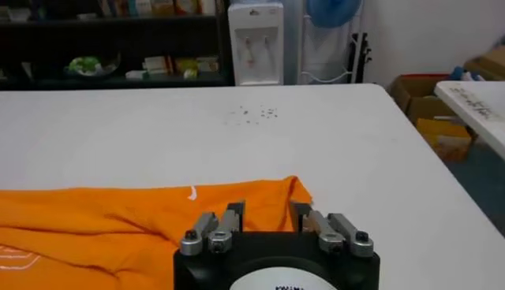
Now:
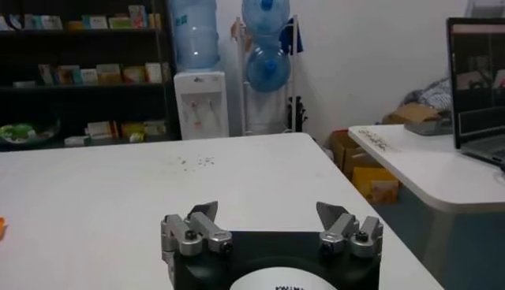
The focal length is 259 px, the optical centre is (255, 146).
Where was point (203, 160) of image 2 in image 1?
[265, 111]
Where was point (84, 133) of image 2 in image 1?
[142, 68]
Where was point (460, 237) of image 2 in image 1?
out of view
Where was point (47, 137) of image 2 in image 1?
[111, 70]
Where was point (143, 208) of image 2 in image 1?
[208, 161]
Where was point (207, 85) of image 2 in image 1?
[263, 19]
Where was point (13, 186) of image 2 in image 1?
[92, 126]
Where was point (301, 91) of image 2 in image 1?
[368, 27]
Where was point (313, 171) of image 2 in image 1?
[389, 134]
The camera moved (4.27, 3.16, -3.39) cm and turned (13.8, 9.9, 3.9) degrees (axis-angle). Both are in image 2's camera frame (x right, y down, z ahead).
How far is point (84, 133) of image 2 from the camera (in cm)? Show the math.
Match in image 1: (142, 68)
Lens distortion: small
Corrected for the turn = (142, 68) rotated by (-13.8, -9.9, -3.9) degrees = (86, 138)
Parallax in y = 138 - 133 = 5 px, too small to triangulate
Estimated depth ≈ 188.8 cm
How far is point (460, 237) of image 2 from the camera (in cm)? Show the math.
Match in image 1: out of view, so can't triangulate
Estimated depth ≈ 139.1 cm
